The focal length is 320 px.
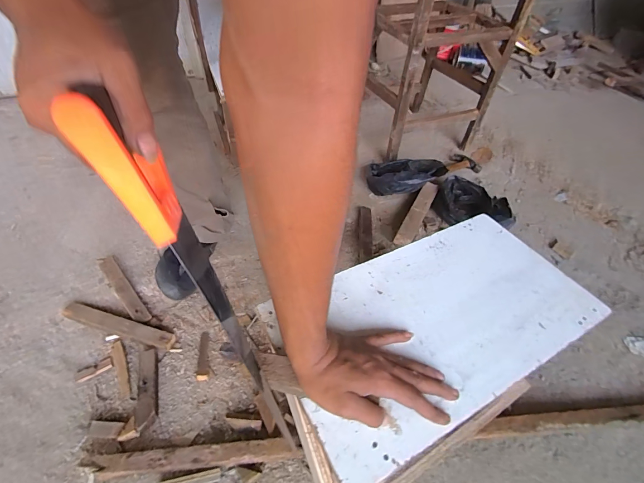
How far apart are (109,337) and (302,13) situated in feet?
2.306

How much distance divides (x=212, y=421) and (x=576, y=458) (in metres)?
0.621

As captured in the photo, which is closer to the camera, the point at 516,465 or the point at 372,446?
the point at 372,446

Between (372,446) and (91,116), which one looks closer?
(91,116)

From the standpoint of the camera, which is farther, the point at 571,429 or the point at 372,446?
the point at 571,429

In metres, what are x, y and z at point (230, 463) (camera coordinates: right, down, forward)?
(-0.144, 0.344, 0.492)

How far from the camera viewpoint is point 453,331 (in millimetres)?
406

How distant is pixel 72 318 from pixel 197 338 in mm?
257

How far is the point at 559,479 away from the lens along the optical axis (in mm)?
535

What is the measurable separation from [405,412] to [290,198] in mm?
275

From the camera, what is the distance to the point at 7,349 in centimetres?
58.6

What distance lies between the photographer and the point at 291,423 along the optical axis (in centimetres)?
54.7

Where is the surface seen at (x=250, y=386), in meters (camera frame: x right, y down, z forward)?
(-0.135, 0.270, 0.591)

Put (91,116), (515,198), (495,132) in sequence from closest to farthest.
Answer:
(91,116) → (515,198) → (495,132)

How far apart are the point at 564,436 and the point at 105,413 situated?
0.795 meters

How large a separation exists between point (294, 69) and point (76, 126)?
131mm

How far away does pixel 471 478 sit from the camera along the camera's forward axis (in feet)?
1.713

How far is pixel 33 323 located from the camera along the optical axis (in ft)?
2.044

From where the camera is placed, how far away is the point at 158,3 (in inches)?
15.23

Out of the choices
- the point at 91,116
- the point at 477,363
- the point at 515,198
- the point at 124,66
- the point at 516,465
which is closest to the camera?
the point at 91,116

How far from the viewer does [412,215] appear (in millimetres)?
881

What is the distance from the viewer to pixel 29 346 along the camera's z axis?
0.597 metres

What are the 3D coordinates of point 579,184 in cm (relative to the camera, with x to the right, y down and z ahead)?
(80.1, -17.6, 103.7)
